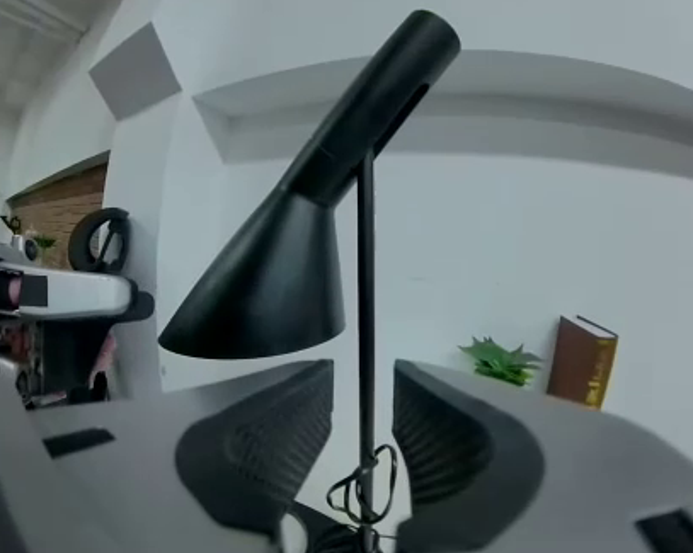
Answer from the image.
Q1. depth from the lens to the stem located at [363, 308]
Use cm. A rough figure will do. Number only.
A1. 17

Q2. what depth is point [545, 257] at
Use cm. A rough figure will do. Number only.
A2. 47

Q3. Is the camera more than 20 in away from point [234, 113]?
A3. Yes.

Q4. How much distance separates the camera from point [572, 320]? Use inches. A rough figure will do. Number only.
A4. 17

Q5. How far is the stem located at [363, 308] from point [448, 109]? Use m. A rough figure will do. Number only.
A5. 0.56

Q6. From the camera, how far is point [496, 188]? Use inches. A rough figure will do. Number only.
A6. 19

